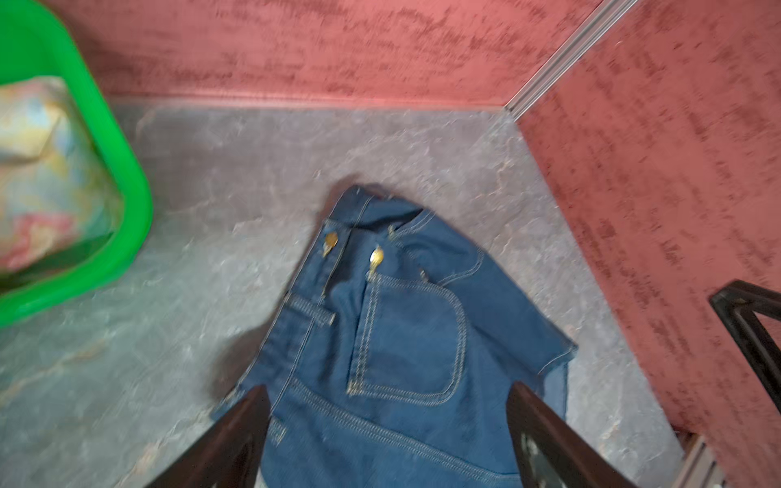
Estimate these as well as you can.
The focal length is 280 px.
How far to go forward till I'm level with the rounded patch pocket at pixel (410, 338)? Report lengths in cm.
Approx. 17.9 cm.

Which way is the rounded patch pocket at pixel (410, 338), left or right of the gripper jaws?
That's right.

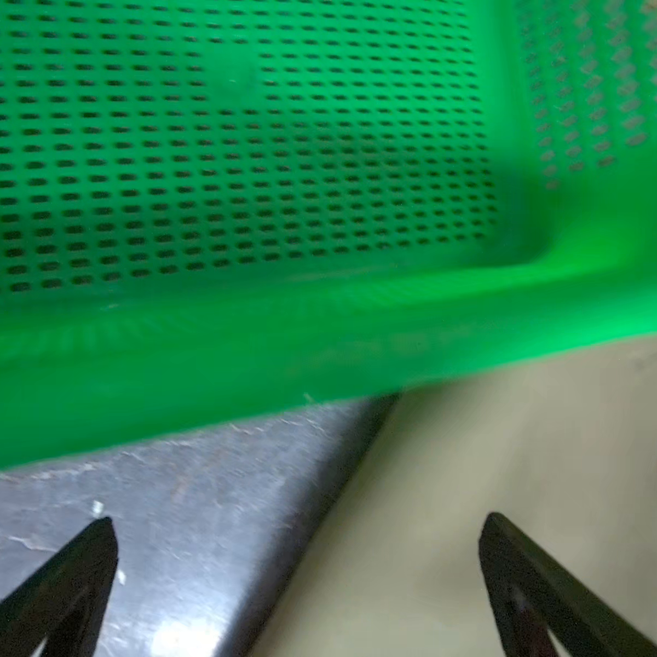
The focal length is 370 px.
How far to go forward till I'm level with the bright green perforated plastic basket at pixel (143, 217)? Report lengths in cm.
Approx. 10.7 cm.

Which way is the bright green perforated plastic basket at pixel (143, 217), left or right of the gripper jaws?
That's left.

